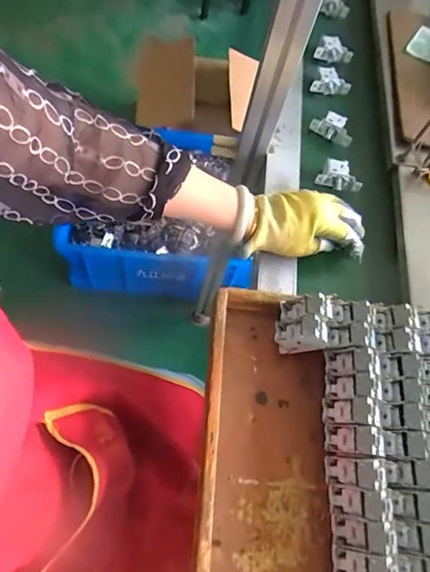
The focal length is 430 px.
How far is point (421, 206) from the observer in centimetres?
64.7

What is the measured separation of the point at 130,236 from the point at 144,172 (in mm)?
703

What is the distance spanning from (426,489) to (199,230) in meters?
0.88

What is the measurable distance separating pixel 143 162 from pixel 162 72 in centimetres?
134.3

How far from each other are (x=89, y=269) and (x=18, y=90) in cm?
86.8

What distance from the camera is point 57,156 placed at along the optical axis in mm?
368

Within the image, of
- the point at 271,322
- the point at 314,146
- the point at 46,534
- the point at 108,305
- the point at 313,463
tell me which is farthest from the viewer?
the point at 108,305

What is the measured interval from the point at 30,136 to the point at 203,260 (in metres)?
0.75

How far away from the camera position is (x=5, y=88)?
0.29m

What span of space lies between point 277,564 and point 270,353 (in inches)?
7.41

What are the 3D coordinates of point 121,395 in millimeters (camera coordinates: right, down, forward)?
(-113, 132, 513)

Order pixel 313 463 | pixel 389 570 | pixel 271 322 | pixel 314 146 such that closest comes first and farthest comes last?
pixel 389 570
pixel 313 463
pixel 271 322
pixel 314 146

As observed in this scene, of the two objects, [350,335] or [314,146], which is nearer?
[350,335]

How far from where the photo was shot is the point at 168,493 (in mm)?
572

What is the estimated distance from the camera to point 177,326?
1.27 metres

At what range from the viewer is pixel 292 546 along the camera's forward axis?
378 mm

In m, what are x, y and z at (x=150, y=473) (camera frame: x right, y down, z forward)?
(-0.089, 0.260, 0.590)

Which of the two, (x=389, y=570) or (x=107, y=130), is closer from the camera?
(x=389, y=570)

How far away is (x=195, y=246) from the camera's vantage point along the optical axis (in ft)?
3.79

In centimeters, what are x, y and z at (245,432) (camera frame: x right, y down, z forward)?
(3.0, 14.3, 41.4)

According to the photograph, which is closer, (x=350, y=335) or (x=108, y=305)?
(x=350, y=335)

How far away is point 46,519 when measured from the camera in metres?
0.38

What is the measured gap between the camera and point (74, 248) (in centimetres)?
107.1
